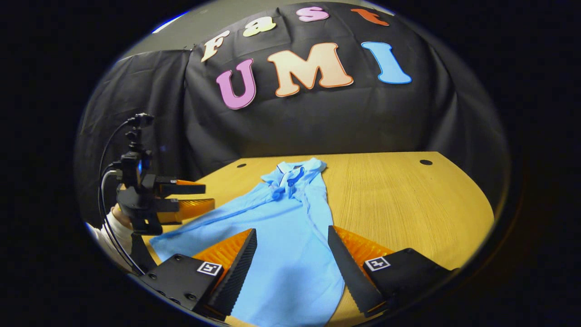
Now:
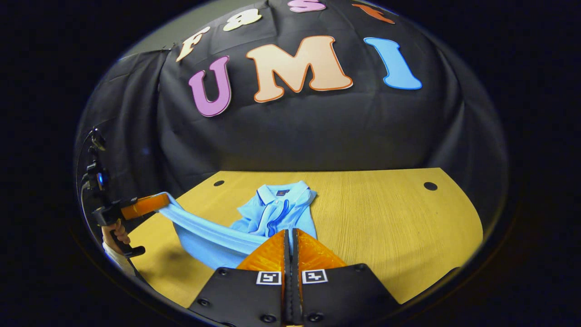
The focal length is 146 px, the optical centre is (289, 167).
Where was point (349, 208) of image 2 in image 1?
[353, 174]
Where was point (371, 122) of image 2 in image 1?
[370, 111]
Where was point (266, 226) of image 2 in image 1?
[286, 183]
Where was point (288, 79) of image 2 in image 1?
[302, 79]
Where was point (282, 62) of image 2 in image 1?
[297, 65]
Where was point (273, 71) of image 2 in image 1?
[290, 72]
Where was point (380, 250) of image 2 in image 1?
[381, 200]
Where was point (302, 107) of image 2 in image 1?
[314, 100]
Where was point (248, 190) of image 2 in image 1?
[268, 168]
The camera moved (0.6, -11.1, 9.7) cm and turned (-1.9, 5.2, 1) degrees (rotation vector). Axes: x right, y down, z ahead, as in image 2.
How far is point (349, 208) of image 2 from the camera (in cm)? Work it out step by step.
Same point in image 1: (353, 174)
Lens distortion: too large to triangulate
Depth: about 33.7 cm
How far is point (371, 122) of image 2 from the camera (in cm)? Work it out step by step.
Same point in image 1: (370, 111)
Lens distortion: too large to triangulate
Depth: about 42.2 cm
